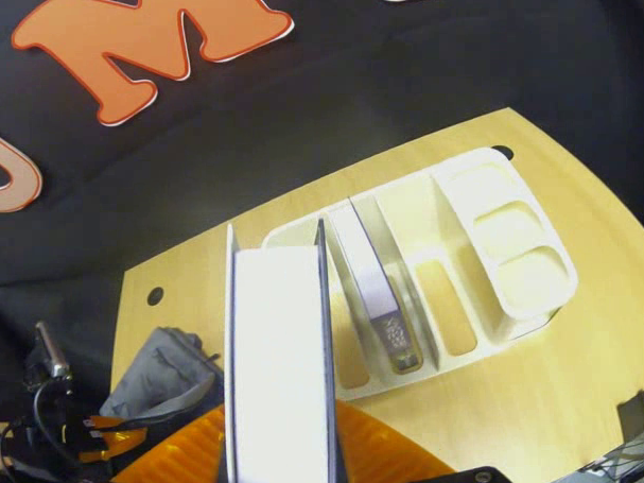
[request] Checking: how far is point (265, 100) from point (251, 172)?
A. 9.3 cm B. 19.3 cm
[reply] B.
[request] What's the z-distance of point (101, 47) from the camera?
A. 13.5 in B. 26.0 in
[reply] A.
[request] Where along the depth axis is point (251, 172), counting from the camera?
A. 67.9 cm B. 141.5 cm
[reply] A.
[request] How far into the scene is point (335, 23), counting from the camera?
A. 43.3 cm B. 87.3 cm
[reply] A.
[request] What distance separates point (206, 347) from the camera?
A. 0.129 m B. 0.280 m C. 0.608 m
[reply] C.
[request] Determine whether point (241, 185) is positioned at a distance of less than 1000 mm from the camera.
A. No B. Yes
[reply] B.
